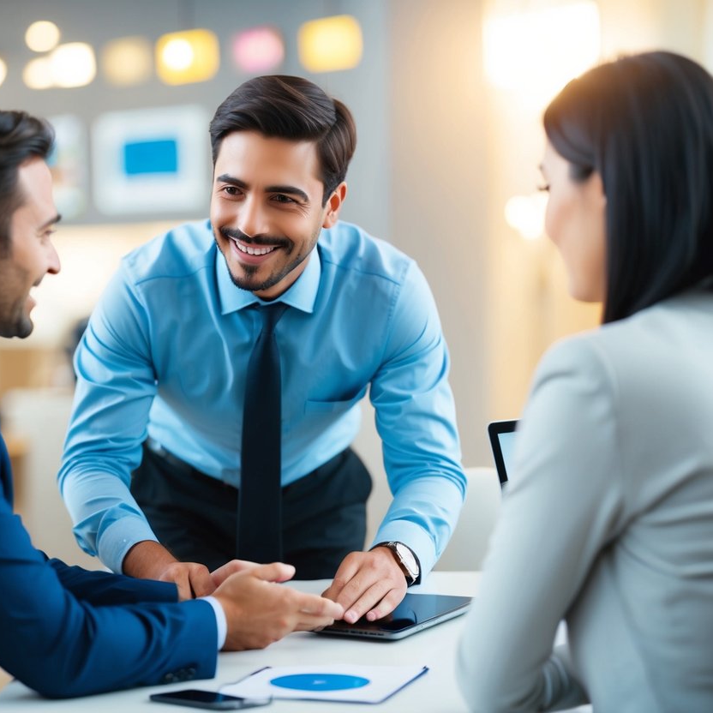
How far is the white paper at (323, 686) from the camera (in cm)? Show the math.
Edges: (225, 685), (410, 683)
Physical size across the line of sight ≈ 20.8 cm
Apparent size = √((410 − 225)² + (685 − 683)²) = 185 px
Focal length ≈ 2210 px
Distance = focal length × physical size ÷ apparent size = 2210 × 20.8 ÷ 185 = 248.5 cm
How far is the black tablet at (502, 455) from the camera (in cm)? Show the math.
Edges: (514, 420), (503, 490)
Physical size across the line of sight ≈ 9.2 cm
Apparent size = √((514 − 503)² + (490 − 420)²) = 71 px
Distance = focal length × physical size ÷ apparent size = 2210 × 9.2 ÷ 71 = 286.4 cm
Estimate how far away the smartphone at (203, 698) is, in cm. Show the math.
Edges: (154, 693), (259, 706)
Physical size across the line of sight ≈ 11.6 cm
Apparent size = √((259 − 154)² + (706 − 693)²) = 106 px
Distance = focal length × physical size ÷ apparent size = 2210 × 11.6 ÷ 106 = 241.8 cm
